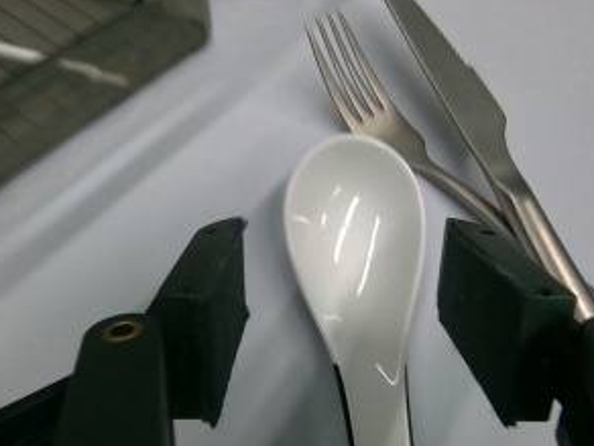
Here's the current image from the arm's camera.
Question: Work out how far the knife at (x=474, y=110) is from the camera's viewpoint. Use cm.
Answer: 15.6

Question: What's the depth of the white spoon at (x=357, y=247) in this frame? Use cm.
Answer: 13.7

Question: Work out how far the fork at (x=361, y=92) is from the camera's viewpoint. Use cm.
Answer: 17.3

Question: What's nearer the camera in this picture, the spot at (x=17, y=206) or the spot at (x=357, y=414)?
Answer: spot at (x=357, y=414)

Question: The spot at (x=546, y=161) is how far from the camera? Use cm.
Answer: 16.7

